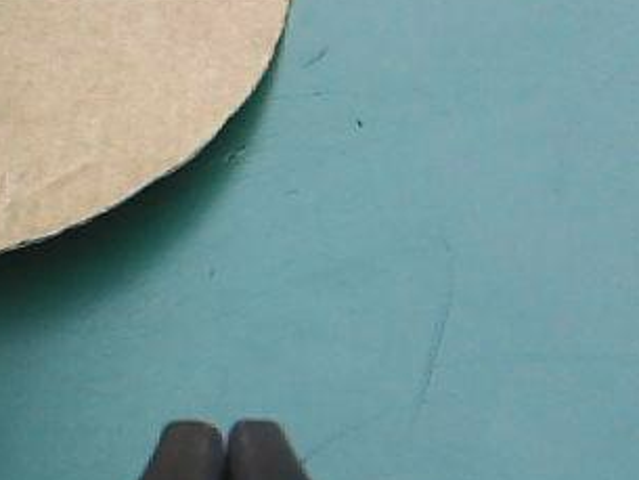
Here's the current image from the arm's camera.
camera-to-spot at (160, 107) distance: 0.244m
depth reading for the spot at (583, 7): 0.264m
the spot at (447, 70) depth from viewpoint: 0.257m
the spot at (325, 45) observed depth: 0.258m
